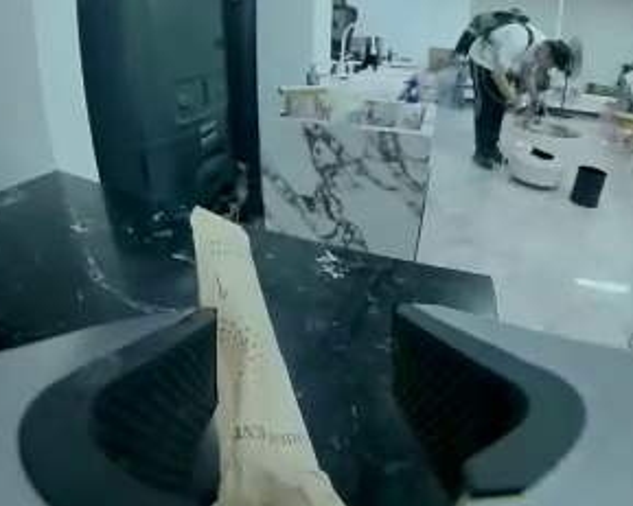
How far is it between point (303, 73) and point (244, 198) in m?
0.59

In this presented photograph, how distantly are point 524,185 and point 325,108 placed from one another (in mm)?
2273

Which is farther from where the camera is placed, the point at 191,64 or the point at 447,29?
the point at 447,29

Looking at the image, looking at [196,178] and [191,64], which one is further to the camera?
[196,178]

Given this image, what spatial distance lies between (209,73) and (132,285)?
3.169ft

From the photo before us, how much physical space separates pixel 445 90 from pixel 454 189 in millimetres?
3905

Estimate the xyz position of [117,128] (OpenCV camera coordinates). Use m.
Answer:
(-0.550, -0.308, 0.773)

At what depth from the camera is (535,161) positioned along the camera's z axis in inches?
90.50

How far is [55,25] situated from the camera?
0.42 m

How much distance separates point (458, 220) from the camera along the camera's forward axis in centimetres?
208.7

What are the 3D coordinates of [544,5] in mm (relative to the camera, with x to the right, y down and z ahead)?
(4210, -4072, 4042)

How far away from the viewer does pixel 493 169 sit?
2.78m

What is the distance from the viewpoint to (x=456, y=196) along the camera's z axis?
2.37m

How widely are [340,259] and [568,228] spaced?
2.27 meters

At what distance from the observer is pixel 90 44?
2.081 feet

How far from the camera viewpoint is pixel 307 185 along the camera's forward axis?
0.91m

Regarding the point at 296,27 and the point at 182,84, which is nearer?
the point at 182,84

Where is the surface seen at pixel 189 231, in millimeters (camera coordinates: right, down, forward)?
(-117, -16, 300)

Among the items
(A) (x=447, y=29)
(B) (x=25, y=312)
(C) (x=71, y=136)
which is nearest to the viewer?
(B) (x=25, y=312)

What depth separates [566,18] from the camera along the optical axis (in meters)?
4.05

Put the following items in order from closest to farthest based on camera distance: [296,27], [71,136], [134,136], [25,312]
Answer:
[25,312] → [71,136] → [134,136] → [296,27]

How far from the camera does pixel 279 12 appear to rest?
3.271 ft

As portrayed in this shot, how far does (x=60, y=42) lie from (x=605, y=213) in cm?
301.5
